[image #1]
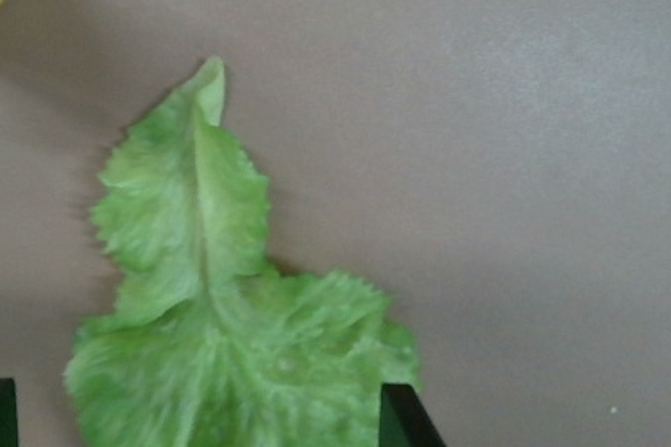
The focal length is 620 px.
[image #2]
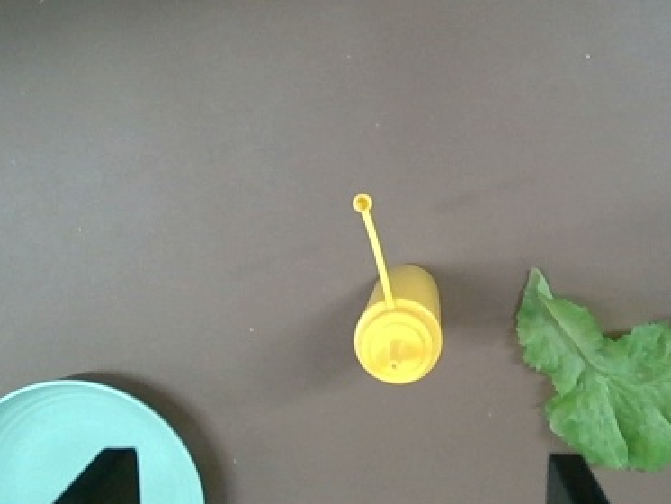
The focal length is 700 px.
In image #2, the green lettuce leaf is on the right.
